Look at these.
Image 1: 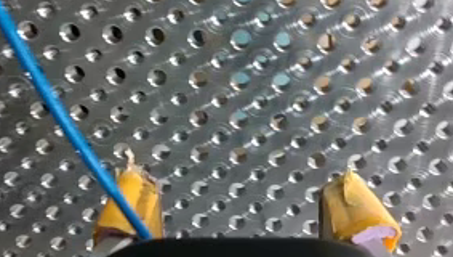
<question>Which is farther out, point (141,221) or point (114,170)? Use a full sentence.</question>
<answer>Of point (141,221) and point (114,170), the one farther from the camera is point (114,170).</answer>
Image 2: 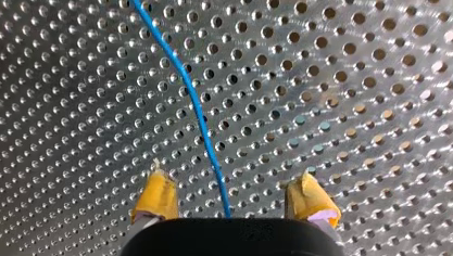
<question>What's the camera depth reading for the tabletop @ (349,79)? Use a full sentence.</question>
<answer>In this image, the depth of the tabletop @ (349,79) is roughly 24.2 centimeters.</answer>
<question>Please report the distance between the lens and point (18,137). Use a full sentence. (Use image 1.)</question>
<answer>Point (18,137) lies at roughly 25.2 centimeters from the camera.</answer>
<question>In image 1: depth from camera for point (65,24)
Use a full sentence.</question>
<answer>Point (65,24) has a depth from the camera of 22.7 centimeters.</answer>
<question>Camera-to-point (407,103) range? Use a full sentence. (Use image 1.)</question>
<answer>The scene depth at point (407,103) is 23.1 centimeters.</answer>
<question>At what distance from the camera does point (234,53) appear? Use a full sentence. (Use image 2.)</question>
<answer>Looking through the camera, point (234,53) is about 26.2 centimeters away.</answer>
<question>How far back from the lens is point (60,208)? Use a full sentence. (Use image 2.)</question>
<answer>Point (60,208) lies at roughly 37.0 centimeters from the camera.</answer>
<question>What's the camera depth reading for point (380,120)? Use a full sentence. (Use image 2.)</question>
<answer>The distance from the camera to point (380,120) is 24.5 centimeters.</answer>
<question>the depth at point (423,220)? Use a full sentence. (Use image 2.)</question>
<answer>The distance between the lens and point (423,220) is 25.9 centimeters.</answer>
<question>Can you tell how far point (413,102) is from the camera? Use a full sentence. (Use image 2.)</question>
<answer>The distance from the camera to point (413,102) is 23.5 centimeters.</answer>
